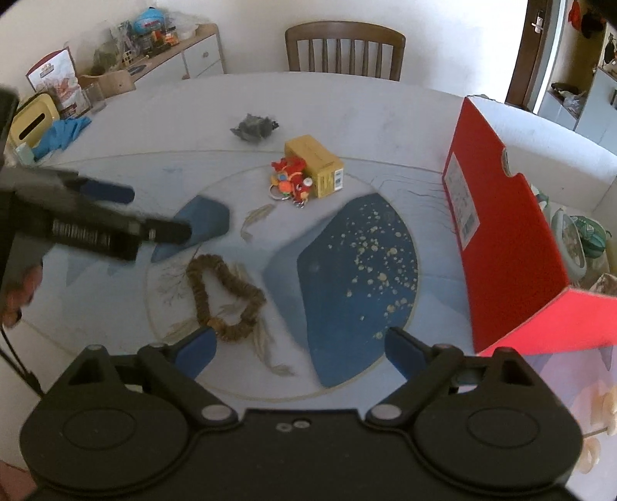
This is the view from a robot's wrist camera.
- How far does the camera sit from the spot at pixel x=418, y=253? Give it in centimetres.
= 24.0
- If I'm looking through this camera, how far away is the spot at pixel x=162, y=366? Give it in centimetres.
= 7.2
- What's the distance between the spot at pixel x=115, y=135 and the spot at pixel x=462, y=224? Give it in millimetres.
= 580
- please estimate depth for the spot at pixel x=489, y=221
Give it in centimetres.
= 18.2
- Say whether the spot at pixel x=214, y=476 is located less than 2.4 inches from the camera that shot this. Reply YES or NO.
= YES.
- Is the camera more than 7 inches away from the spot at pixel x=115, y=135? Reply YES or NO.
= YES.
